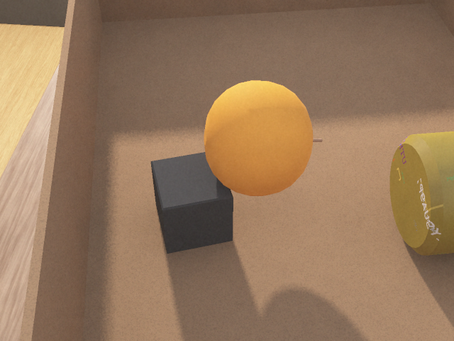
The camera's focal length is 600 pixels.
the block at (191,203) to the point at (302,187) dist (cm):
12
straight-line distance the point at (186,10) to the point at (242,55) (cm):
10
extra camera distance the point at (203,101) compared to the block at (191,203) (cm):
16
depth of the point at (302,187) (cm):
50
